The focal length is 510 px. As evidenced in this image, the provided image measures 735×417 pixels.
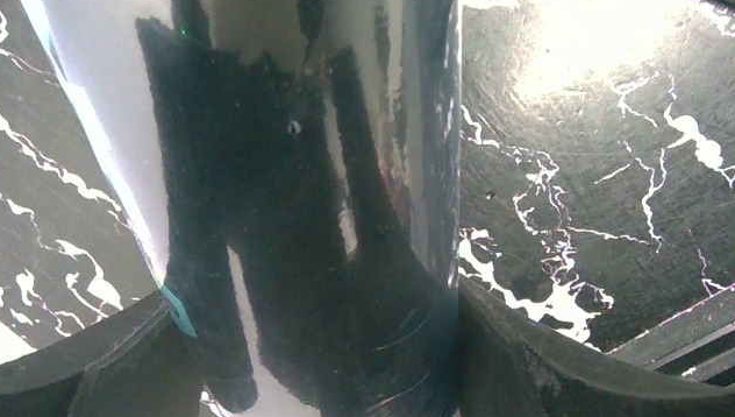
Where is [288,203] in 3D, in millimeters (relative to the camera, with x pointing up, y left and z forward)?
(1, 12, 77)

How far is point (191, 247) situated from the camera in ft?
0.27

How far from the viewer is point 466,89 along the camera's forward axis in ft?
0.71

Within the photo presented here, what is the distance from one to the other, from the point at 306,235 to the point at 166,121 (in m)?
0.03

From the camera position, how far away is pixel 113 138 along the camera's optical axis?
2.95 inches

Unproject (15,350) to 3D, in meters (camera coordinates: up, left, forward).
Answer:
(-0.088, 0.218, 0.295)

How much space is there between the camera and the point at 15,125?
9.37 inches

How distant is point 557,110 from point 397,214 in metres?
0.16

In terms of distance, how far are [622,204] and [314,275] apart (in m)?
0.19

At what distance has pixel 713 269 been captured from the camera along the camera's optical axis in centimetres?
23.8

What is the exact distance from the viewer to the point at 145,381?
9.5cm

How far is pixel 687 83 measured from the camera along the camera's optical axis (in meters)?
0.21

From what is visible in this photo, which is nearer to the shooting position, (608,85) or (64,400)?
(64,400)

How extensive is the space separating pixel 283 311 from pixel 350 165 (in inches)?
1.14

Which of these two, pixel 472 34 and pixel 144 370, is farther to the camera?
pixel 472 34

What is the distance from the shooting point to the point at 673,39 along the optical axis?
0.20m

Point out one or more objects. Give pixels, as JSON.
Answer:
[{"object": "clear tube", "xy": [308, 169]}]

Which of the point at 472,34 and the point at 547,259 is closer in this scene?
the point at 472,34
